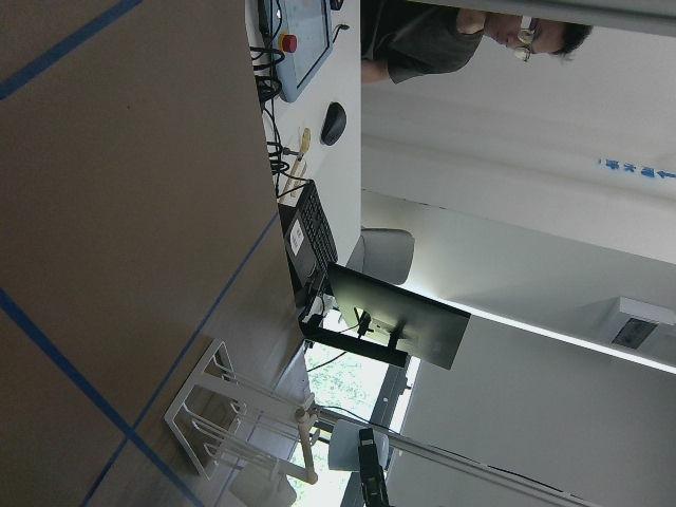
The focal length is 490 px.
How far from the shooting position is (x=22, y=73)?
33.9 centimetres

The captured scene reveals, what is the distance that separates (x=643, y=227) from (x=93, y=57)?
2.423 metres

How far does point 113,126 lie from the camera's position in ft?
1.414

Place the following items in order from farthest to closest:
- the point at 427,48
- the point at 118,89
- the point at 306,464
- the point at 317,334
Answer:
1. the point at 427,48
2. the point at 317,334
3. the point at 306,464
4. the point at 118,89

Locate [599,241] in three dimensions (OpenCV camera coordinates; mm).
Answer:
(1170, -67, 2201)

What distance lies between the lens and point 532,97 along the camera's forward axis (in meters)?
2.524

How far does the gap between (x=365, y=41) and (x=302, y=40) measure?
2.162 ft

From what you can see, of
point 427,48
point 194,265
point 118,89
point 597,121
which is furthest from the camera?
point 597,121

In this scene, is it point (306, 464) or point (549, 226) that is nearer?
point (306, 464)

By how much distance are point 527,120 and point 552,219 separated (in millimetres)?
639

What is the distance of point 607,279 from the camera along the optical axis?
2.322 meters

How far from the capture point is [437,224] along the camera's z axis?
2461mm

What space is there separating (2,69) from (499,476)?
131.1cm

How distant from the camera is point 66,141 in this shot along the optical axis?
38.8cm

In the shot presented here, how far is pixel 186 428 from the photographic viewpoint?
0.704 meters

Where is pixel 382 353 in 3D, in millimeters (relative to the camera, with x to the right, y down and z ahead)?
(111, 242, 1225)

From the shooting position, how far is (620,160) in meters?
2.580

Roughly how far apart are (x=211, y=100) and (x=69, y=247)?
0.236 meters

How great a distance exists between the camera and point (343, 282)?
3.610 ft

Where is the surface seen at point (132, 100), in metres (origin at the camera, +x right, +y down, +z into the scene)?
(-0.186, -0.140, 0.443)

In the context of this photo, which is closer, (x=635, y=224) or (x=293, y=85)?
(x=293, y=85)

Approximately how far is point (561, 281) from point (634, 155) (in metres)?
0.783
